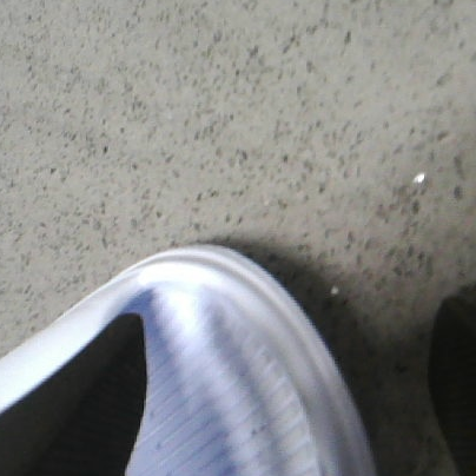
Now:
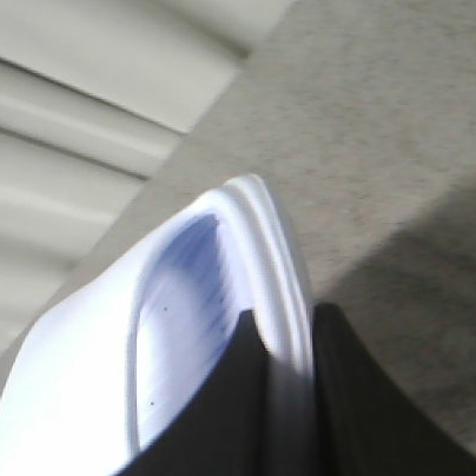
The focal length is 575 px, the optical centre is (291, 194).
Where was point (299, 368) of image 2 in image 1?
moved
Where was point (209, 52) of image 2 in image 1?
out of view
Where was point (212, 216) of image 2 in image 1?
moved
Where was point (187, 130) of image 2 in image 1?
out of view
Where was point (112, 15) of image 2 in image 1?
out of view
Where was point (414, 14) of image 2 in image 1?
out of view
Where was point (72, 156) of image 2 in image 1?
out of view
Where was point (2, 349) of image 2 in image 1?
out of view
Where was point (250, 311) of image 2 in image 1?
moved
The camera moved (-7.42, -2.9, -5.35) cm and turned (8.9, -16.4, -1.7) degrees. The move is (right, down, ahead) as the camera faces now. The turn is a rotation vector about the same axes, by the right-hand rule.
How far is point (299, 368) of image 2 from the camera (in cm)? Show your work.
Match in image 1: it moved, so can't triangulate
Depth by eye: about 9.3 cm
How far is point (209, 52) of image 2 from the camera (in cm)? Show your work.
Match in image 1: out of view, so can't triangulate
Depth by eye: about 50.9 cm
